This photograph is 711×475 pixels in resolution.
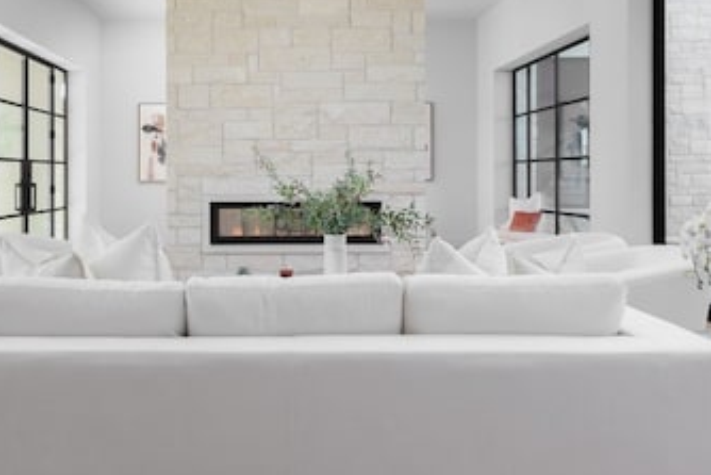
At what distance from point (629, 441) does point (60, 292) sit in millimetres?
1559

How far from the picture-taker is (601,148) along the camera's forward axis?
649 centimetres

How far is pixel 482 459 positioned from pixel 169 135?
13.6 feet

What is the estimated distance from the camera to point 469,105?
9.84 meters

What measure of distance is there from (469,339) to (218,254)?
12.4 ft

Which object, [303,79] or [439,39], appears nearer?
[303,79]

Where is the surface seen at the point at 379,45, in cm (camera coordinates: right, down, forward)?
(17, -132, 591)

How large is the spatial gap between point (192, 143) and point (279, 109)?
65 centimetres

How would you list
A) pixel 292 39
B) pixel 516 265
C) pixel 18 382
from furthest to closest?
1. pixel 292 39
2. pixel 516 265
3. pixel 18 382

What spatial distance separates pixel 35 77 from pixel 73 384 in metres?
6.31

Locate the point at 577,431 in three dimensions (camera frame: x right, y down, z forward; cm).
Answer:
(56, 49, 227)

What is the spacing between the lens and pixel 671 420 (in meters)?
2.27

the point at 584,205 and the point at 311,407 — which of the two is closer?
the point at 311,407

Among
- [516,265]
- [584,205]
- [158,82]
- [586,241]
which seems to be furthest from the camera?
[158,82]

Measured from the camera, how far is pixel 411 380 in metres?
2.25

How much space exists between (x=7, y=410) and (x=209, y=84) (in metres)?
3.94

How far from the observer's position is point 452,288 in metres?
2.47

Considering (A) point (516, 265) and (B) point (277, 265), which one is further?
(B) point (277, 265)

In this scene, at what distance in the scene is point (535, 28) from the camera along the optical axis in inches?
306

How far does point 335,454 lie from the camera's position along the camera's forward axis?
2244 millimetres

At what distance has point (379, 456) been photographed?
2.25 m

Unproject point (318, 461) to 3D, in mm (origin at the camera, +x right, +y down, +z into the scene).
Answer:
(-98, 569, 2242)

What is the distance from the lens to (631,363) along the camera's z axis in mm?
2266
